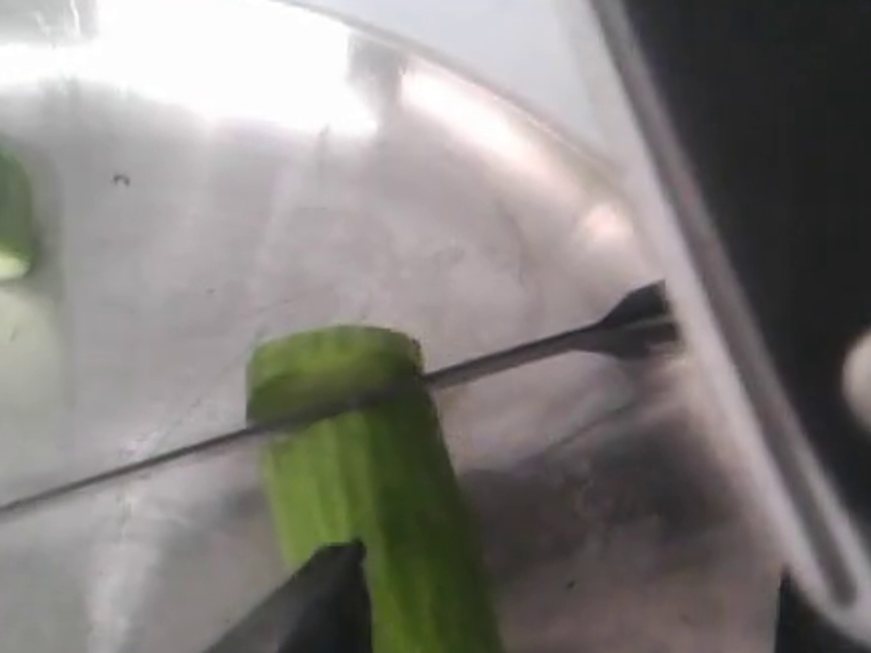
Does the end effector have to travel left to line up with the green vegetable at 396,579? yes
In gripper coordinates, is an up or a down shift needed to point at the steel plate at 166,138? up
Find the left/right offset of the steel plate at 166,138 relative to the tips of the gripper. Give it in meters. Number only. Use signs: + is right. -0.075
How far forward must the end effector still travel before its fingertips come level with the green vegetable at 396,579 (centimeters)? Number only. 0.9
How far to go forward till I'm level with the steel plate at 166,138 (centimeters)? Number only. 8.6
